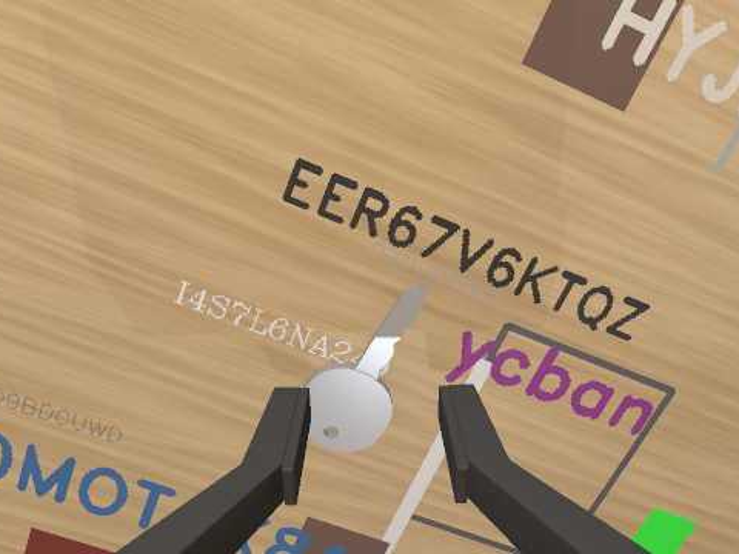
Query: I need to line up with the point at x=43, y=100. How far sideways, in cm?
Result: 7.6 centimetres left
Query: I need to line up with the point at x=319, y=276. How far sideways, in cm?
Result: 1.4 centimetres left
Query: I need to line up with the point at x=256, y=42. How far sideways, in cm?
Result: 2.6 centimetres left
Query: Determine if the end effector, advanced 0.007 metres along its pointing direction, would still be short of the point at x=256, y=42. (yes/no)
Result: yes
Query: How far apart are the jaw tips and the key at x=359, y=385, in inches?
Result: 0.5 inches
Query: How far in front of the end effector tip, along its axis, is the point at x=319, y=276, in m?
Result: 0.015 metres
